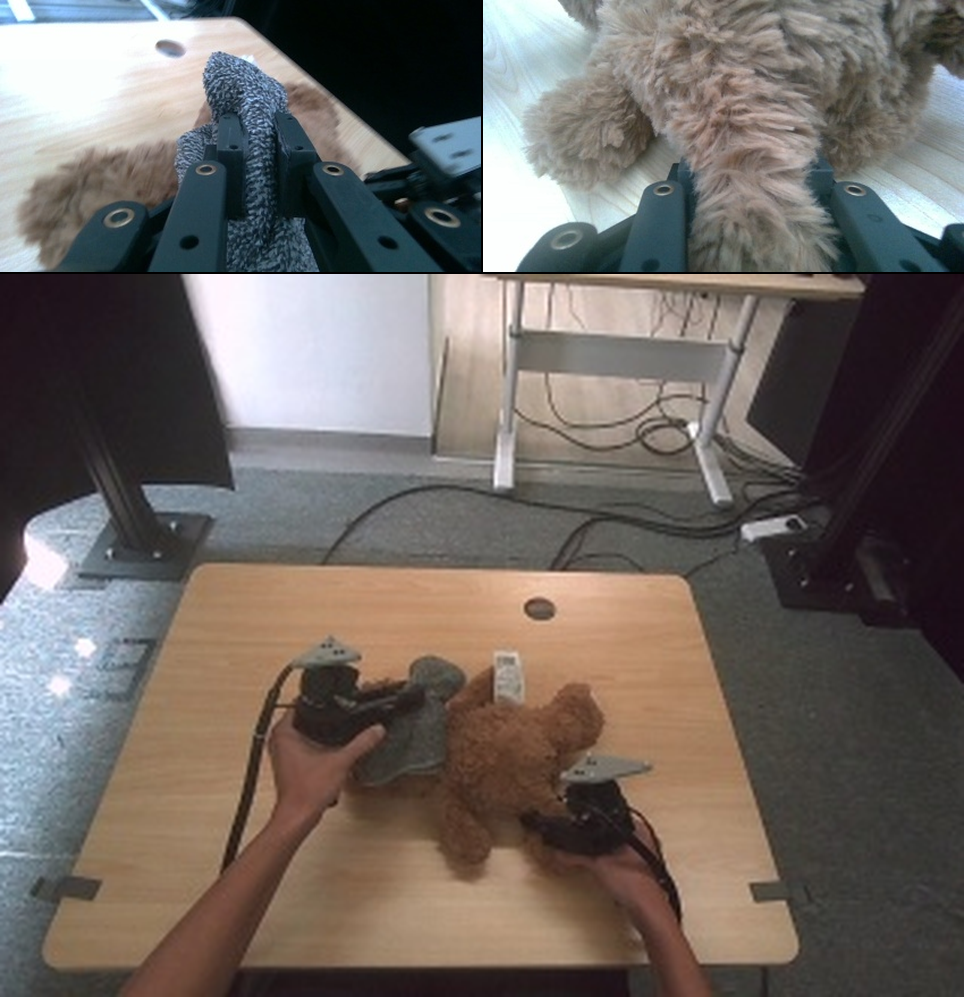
Quick sanity check: the plush limb at pixel (750, 187) more than 3 cm out from the camera? Answer yes or no.
yes
How do the point at (790, 118) and the point at (607, 122) compare, which is closer to the camera?
the point at (790, 118)
How far do you reckon the point at (646, 26) is from the plush limb at pixel (750, 187)? In centimetres, please.
6.0 cm
Depth to the point at (727, 118), please. In centimetres, please.
7.2 cm
Next, the distance between the point at (727, 118) and the point at (925, 62). In centimetres, please.
7.0 cm
Looking at this photo, what's the depth of the point at (646, 26)? In centimetres, please.
7.8 cm
Does the point at (842, 236) sit beyond the 3.3 cm mark from the camera? Answer yes or no.
yes
Could you estimate how far the point at (925, 62) is from the camera? In centimetres, please.
8.2 cm
